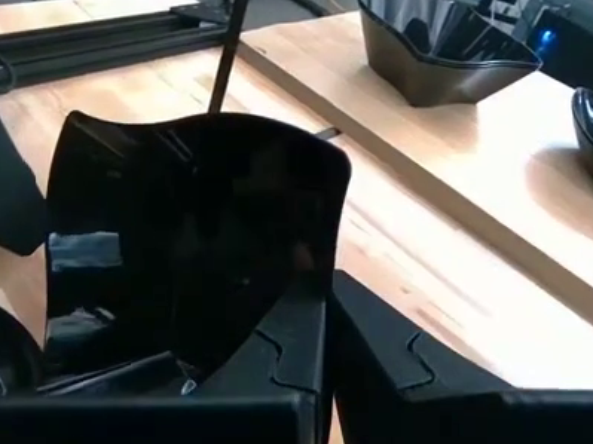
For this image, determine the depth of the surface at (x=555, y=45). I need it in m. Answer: ~2.542 m
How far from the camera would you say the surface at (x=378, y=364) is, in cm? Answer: ~6.6 cm
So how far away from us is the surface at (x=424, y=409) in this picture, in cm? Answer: ~5.2 cm
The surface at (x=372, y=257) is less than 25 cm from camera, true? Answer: no
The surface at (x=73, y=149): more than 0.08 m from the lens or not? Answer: yes
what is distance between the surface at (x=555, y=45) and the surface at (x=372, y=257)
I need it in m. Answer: ~2.694 m
